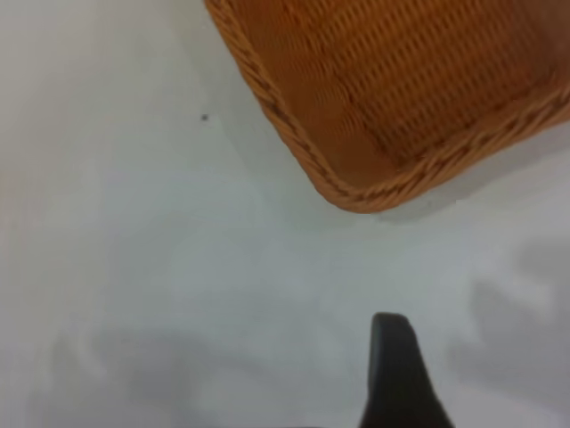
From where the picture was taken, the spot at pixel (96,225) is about 45.8 centimeters away.
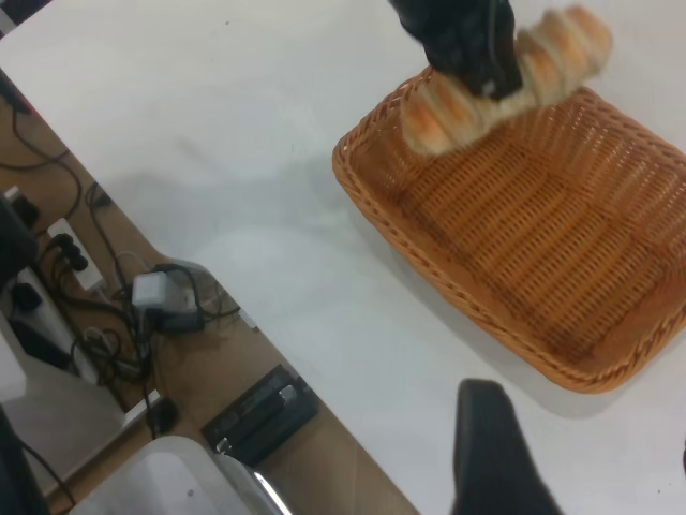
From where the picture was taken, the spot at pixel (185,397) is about 149.0 centimeters away.
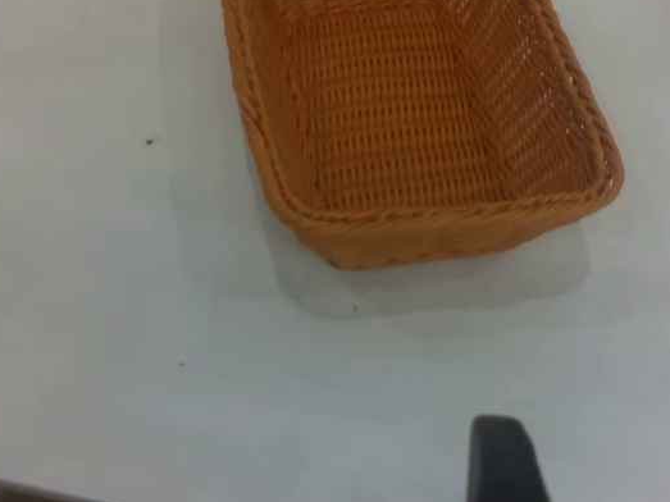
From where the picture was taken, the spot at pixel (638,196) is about 52.5 centimeters away.
